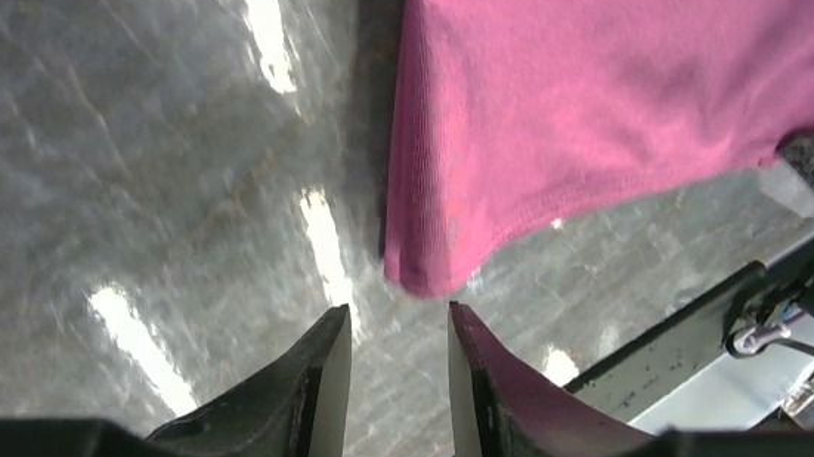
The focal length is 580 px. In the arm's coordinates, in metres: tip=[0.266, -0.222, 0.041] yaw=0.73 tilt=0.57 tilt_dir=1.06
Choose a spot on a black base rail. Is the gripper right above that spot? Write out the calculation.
Black base rail: pixel (692, 330)
Where the gripper would land: (339, 242)
Error right in the image ≈ 0.266 m
Error up in the image ≈ -0.207 m
Image right, in the arm's axes = (cos(yaw), sin(yaw)) = (cos(0.73), sin(0.73)) = (0.745, 0.667)
Image up, in the arm's axes = (-sin(yaw), cos(yaw)) = (-0.667, 0.745)
Move = error right × image right + error up × image up = 0.266 × (0.745, 0.667) + (-0.207) × (-0.667, 0.745) = (0.336, 0.023) m
Target = tip + move = (0.266, -0.222) + (0.336, 0.023) = (0.602, -0.199) m
Length of the move = √(0.336² + 0.023²) = 0.337 m
Lined up (within 0.02 m)? 0.337 ≥ 0.02, so no
